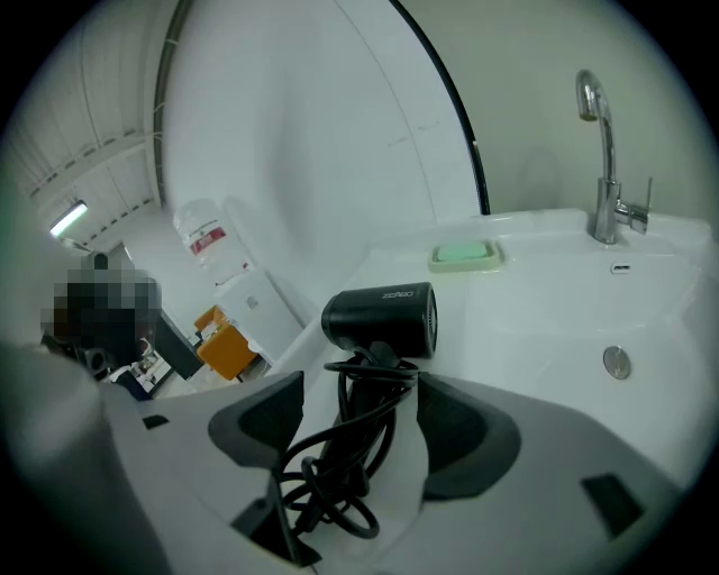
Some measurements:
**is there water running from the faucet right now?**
no, the faucet isn't running.

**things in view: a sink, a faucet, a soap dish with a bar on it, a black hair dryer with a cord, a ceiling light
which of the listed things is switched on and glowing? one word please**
light

**For point x=242, y=359 and the hair dryer seen at x=381, y=319, how much farther from the camera is the first? Report lengths in centimetres. Use a full sentence.**
The distance from the camera to point x=242, y=359 exceeds that to the hair dryer seen at x=381, y=319 by 102.2cm.

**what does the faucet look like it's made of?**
shiny chrome metal

**I'm trying to figure out how much farther back point x=207, y=355 is than point x=510, y=301. Any idea? Report lengths in centimetres. Use a full sentence.**
Subtracting the depth of point x=510, y=301 from that of point x=207, y=355 gives 79.9cm.

